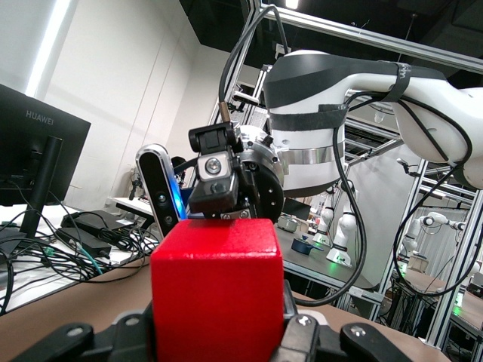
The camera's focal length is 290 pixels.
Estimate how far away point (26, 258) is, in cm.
74.5
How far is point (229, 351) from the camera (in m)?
0.110
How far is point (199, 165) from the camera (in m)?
0.145
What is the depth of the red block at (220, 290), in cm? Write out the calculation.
True size ≈ 4.7 cm
Endpoints: (152, 290), (282, 290)
Apparent size = 282 − 152 = 130 px
Distance = focal length × true size / apparent size = 290 × 4.7 / 130 = 10.5 cm
